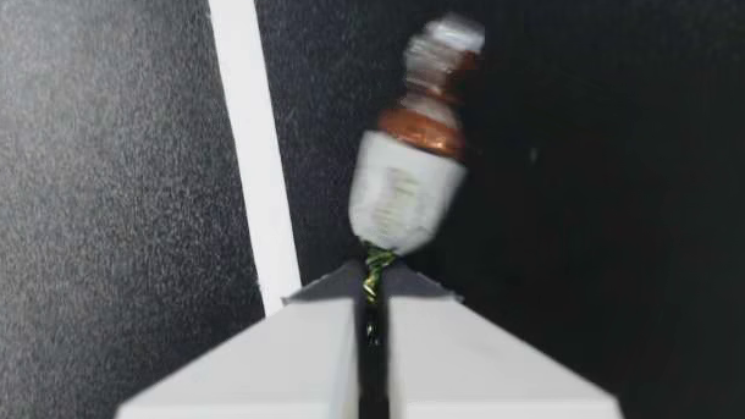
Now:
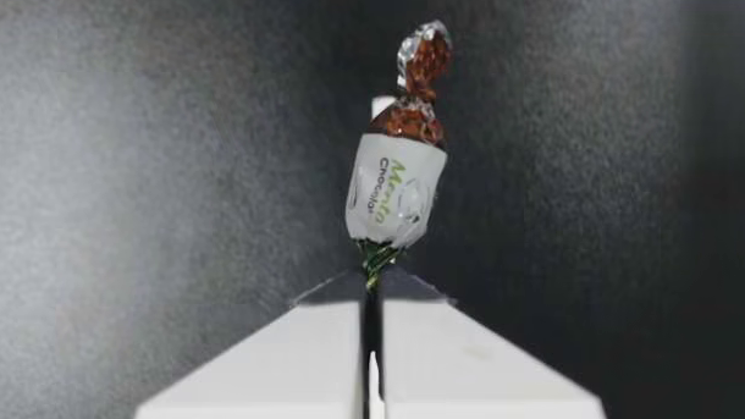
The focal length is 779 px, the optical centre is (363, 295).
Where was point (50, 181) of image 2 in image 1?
out of view
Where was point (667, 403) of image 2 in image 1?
out of view
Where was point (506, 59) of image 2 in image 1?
out of view
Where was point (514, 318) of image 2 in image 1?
[529, 93]
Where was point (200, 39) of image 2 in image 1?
out of view
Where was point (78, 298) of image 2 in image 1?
out of view
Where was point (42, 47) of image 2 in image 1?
out of view
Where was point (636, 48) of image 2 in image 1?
out of view
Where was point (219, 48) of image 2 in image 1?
out of view
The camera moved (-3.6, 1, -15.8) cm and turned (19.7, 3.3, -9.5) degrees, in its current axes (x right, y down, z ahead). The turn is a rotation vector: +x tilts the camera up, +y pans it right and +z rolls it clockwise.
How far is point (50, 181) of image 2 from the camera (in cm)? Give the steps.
In image 1: out of view, so can't triangulate
Estimated depth ≈ 31.8 cm
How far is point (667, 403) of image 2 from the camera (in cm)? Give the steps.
In image 1: out of view, so can't triangulate
Estimated depth ≈ 30.6 cm
